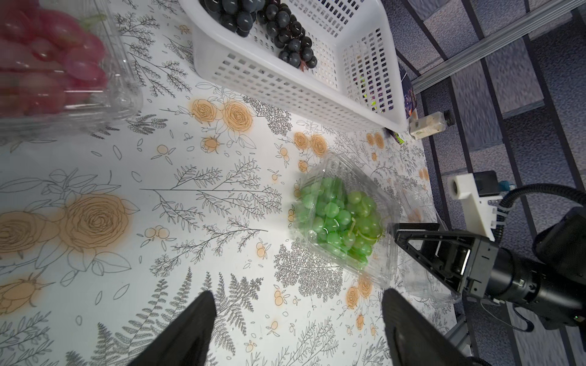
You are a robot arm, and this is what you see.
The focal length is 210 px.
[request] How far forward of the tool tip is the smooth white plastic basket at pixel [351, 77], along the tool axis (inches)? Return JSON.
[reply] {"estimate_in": 15.6}
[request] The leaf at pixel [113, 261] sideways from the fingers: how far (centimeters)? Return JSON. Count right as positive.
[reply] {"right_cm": -14.9}
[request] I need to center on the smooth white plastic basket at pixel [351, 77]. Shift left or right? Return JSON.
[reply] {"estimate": "right"}
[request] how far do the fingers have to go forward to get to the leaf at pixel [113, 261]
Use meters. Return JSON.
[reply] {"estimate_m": 0.060}
